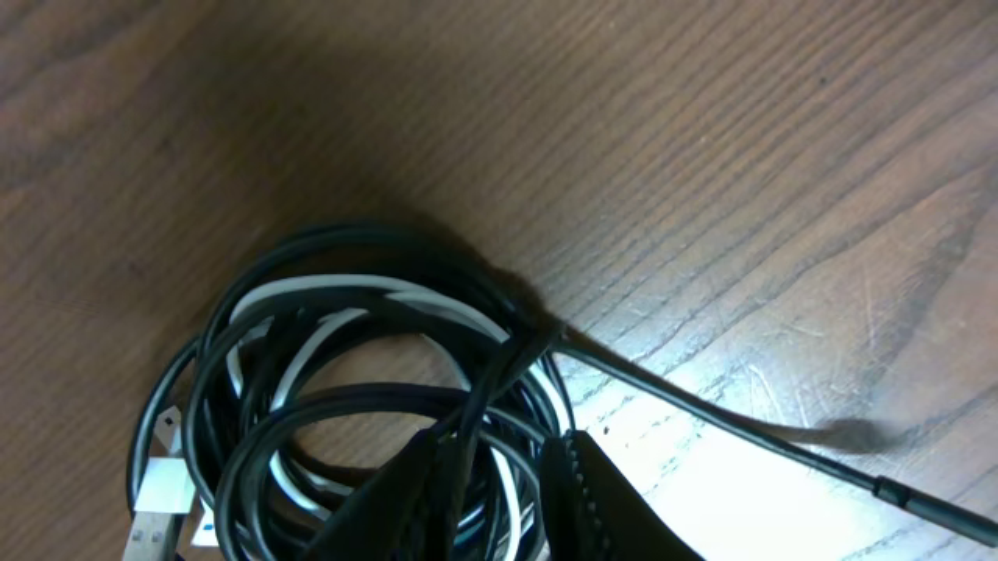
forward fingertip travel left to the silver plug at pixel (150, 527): 0.025m
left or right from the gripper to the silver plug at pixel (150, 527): left
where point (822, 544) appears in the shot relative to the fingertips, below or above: below
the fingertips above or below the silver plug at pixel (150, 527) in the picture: above
